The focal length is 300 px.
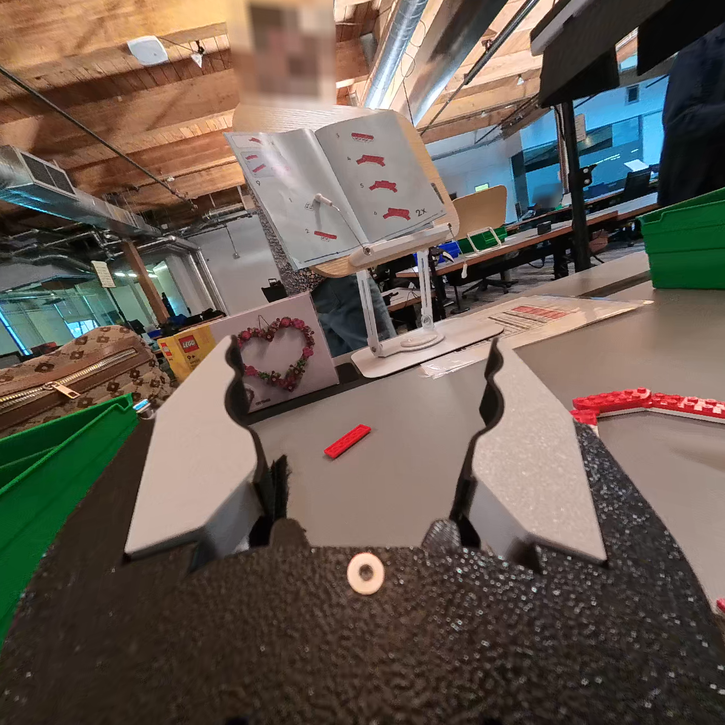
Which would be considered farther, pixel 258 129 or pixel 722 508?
pixel 258 129

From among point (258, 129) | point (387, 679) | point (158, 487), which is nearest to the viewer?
point (387, 679)

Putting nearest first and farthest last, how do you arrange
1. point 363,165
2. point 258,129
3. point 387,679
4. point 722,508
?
point 387,679 → point 722,508 → point 258,129 → point 363,165

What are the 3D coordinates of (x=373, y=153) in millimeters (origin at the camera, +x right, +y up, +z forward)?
(15, 291, 422)

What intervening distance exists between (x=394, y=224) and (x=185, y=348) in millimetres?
333

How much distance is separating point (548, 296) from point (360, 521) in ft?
1.73

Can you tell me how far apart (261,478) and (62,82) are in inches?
198.56

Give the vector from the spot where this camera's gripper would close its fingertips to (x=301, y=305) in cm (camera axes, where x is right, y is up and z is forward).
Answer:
(-8.4, 6.3, 26.5)

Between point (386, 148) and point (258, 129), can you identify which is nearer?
point (258, 129)

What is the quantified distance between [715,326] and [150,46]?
3894 millimetres

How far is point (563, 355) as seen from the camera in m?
0.33

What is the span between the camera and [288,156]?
37.5cm

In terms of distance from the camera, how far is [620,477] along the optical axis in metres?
0.07

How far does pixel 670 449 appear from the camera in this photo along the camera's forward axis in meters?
0.18

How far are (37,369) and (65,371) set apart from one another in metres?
0.03

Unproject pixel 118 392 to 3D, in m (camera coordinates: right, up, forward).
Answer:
(-0.346, -0.042, 0.432)

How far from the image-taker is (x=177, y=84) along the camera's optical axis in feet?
11.44

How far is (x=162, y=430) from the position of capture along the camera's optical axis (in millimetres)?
81

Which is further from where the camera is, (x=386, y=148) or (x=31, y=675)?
(x=386, y=148)

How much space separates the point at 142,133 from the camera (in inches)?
141.52

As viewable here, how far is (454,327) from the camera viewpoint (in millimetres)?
530

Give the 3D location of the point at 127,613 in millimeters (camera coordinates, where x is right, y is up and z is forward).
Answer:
(-37, -40, 48)

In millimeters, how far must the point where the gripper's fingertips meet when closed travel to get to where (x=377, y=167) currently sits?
373

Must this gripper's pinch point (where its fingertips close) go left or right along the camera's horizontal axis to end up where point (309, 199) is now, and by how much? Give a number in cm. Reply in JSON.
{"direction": "left", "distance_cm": 6.6}

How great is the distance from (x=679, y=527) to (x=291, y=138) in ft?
1.62

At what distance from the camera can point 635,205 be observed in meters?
2.13

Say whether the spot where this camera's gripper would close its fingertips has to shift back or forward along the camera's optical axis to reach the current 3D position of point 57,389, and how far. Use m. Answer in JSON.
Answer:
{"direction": "forward", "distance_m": 0.222}
